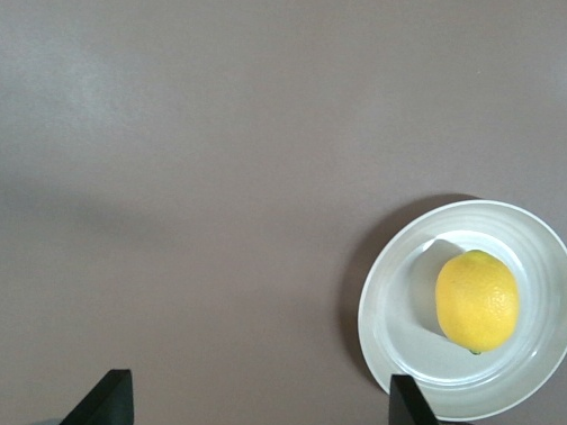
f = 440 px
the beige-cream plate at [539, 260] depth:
14.8 inches
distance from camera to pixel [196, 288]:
14.6 inches
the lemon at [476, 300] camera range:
12.8 inches
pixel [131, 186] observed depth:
14.0 inches
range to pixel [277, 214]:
14.5 inches
